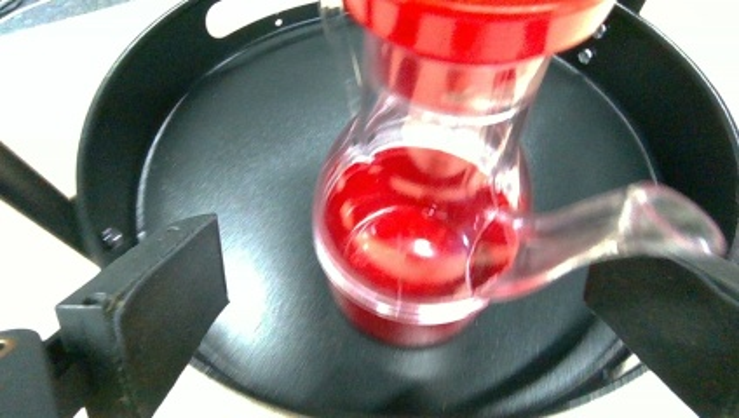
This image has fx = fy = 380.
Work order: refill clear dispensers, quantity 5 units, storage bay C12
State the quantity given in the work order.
5 units
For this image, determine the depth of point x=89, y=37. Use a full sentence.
From the lens, point x=89, y=37 is about 0.252 m away.
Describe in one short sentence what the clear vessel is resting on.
It is resting on a round black tray with raised sides.
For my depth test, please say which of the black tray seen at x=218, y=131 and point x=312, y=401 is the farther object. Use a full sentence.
Seen from the camera, of the black tray seen at x=218, y=131 and point x=312, y=401 the further one is the black tray seen at x=218, y=131.
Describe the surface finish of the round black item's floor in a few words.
Smooth with a slight sheen
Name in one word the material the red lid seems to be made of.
Plastic
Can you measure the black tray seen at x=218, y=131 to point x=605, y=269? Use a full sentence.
The segment joining the black tray seen at x=218, y=131 and point x=605, y=269 has a length of 0.186 m.
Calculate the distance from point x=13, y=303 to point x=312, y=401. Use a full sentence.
The 3D distance between point x=13, y=303 and point x=312, y=401 comes to 0.130 m.
